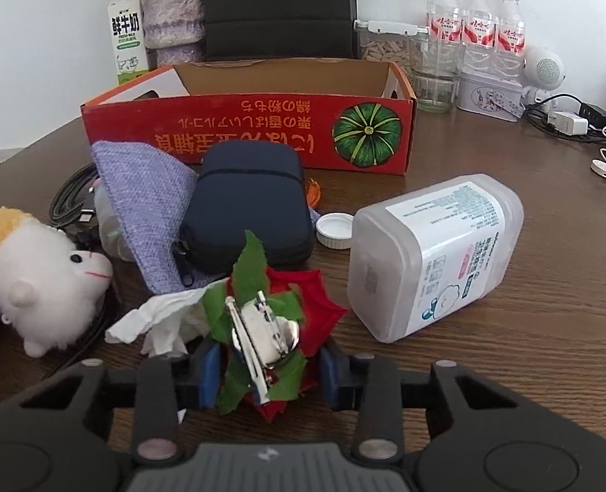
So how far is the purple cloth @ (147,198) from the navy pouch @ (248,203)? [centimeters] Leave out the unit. 5.5
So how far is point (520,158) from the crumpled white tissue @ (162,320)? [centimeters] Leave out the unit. 41.8
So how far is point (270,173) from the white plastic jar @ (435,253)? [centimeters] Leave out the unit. 12.6
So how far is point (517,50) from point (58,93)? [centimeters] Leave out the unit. 108.4
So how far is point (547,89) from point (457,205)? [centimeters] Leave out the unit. 59.7
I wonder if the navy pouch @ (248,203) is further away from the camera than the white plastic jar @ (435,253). Yes
